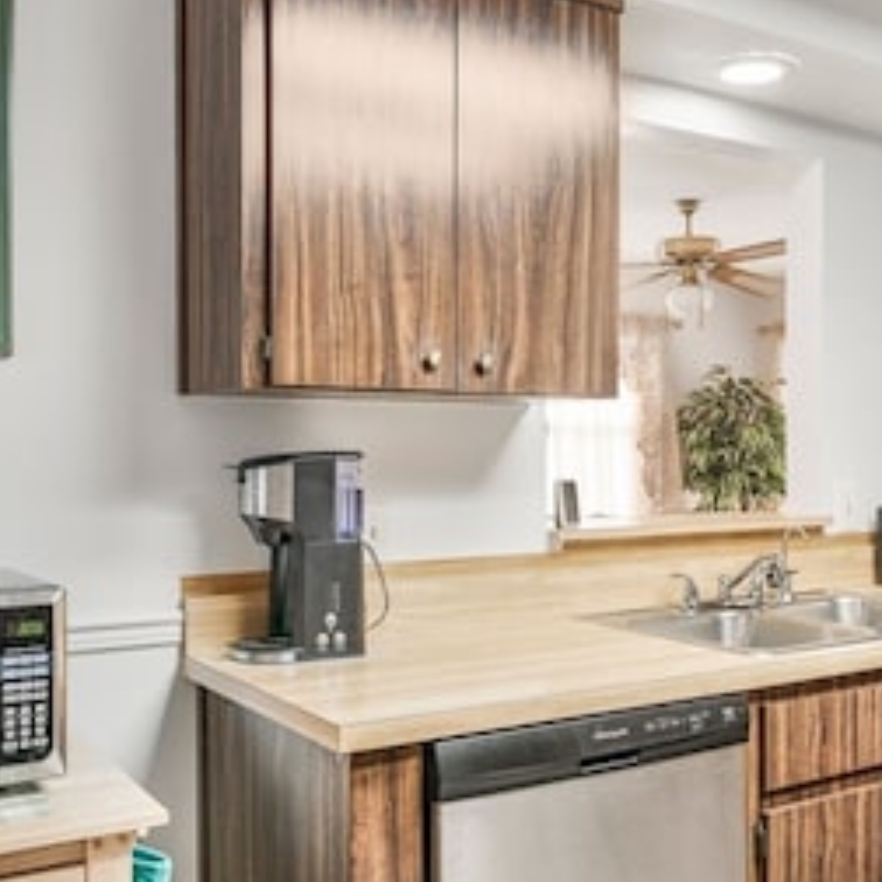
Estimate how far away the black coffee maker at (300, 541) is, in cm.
200.8
